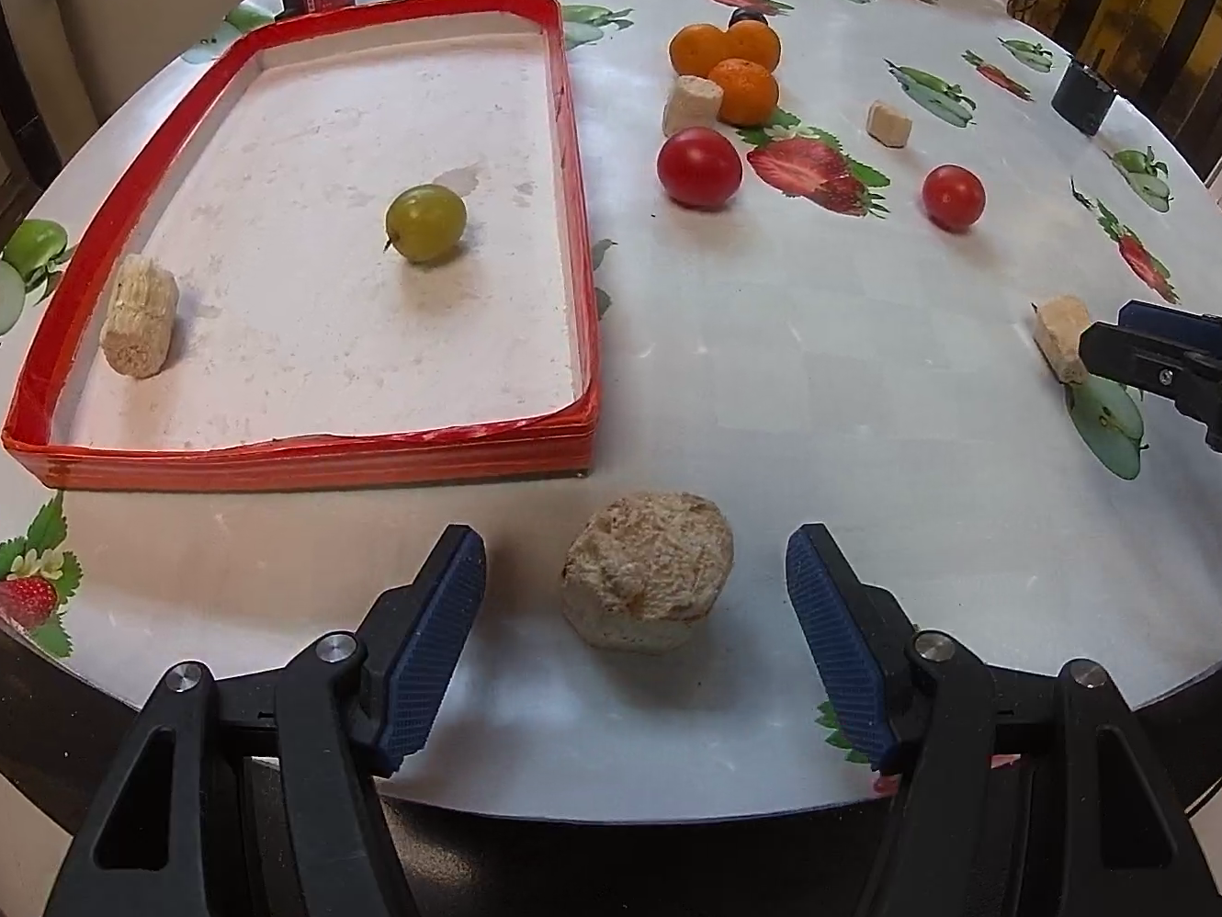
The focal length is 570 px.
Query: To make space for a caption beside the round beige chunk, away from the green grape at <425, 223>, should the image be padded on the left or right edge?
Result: right
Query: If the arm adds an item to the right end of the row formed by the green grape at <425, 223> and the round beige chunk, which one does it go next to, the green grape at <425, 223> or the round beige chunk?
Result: the round beige chunk
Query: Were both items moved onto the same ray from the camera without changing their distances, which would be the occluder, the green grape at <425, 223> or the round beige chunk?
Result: the round beige chunk
